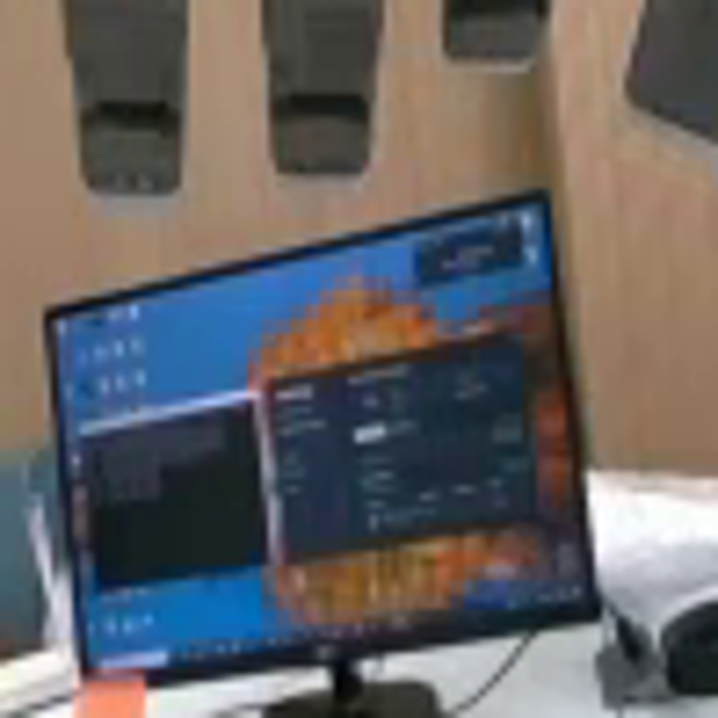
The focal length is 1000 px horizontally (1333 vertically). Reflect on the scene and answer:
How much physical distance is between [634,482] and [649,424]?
1484 millimetres

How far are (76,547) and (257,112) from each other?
1.784 meters

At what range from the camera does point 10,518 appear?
250.6cm

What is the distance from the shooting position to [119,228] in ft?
8.928

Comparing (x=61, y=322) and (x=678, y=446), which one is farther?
(x=678, y=446)

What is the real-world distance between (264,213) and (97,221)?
1.526 ft

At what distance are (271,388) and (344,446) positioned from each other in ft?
0.293

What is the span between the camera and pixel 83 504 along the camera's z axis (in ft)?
3.490

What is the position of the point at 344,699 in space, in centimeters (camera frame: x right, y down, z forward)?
(-1.8, 28.5, 110.1)

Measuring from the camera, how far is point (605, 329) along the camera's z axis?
8.387ft

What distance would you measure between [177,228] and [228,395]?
1743 mm

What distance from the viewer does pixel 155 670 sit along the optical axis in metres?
1.049

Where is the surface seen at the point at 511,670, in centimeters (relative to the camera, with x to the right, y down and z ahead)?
(17.1, 26.9, 115.3)

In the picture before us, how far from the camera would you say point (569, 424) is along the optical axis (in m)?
1.004

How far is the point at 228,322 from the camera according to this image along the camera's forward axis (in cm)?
105.2

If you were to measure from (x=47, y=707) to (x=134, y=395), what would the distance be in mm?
437

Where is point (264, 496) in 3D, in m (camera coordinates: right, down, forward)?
(-0.101, 0.110, 1.042)

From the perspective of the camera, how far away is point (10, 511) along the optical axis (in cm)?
250.9

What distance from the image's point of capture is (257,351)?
3.436ft

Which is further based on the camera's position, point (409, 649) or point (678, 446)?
point (678, 446)
